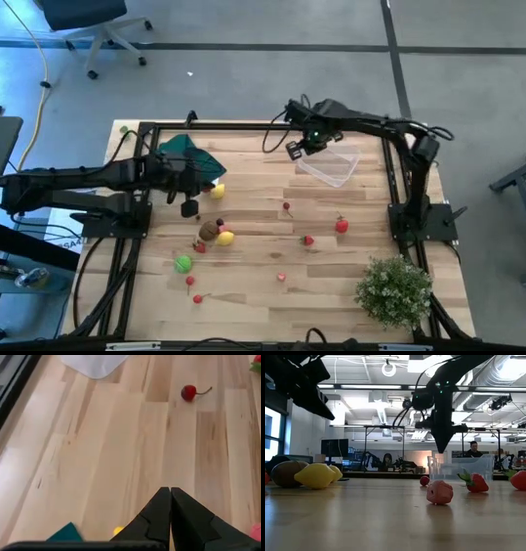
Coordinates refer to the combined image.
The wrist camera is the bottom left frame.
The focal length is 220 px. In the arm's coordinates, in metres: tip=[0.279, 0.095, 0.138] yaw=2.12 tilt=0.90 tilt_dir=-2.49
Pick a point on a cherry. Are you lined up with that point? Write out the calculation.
Cherry: at (190, 392)
Where the gripper would land if lowered straight down: (180, 549)
Error right in the image ≈ 0.029 m
Error up in the image ≈ 0.220 m
Image right, in the arm's axes = (cos(yaw), sin(yaw)) = (cos(2.12), sin(2.12)) = (-0.522, 0.853)
Image up, in the arm's axes = (-sin(yaw), cos(yaw)) = (-0.853, -0.522)
Move = error right × image right + error up × image up = 0.029 × (-0.522, 0.853) + 0.220 × (-0.853, -0.522) = (-0.203, -0.090) m
Target = tip + move = (0.279, 0.095) + (-0.203, -0.090) = (0.076, 0.005) m
Distance to move = √((-0.203)² + (-0.090)²) = 0.222 m
Lined up (within 0.02 m)? 0.222 ≥ 0.02, so no
